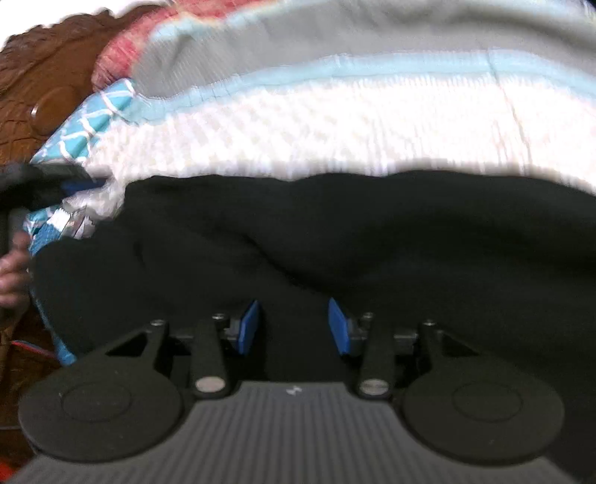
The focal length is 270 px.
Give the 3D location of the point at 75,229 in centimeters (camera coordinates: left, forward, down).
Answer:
(35.7, 36.4, -1.9)

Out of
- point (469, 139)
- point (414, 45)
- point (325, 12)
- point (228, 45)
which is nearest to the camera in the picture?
point (469, 139)

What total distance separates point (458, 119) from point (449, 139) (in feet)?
0.123

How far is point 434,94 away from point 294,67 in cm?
28.3

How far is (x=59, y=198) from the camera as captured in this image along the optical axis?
0.202 m

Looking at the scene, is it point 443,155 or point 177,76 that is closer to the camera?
point 443,155

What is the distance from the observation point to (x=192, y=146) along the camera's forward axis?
1.165 ft

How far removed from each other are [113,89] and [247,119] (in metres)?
0.664

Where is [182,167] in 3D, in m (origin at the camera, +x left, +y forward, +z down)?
(0.136, 0.326, -0.092)

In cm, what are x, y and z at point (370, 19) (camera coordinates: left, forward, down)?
(-15.3, 39.2, -42.2)

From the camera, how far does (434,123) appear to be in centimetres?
22.2

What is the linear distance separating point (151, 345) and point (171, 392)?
24mm

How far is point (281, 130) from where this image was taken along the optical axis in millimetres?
299

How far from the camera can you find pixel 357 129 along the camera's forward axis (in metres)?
0.256

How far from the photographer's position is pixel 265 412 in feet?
0.160

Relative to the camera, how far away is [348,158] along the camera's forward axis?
0.232 m

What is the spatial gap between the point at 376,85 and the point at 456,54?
16.6cm

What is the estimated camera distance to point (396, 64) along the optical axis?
1.086 ft

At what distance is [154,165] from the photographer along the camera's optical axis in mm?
368

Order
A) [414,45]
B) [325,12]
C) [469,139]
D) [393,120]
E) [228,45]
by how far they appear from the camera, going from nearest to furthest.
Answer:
[469,139] < [393,120] < [414,45] < [325,12] < [228,45]

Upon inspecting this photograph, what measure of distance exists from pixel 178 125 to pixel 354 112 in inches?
12.98

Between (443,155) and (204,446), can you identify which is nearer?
(204,446)

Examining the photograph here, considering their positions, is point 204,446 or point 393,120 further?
point 393,120
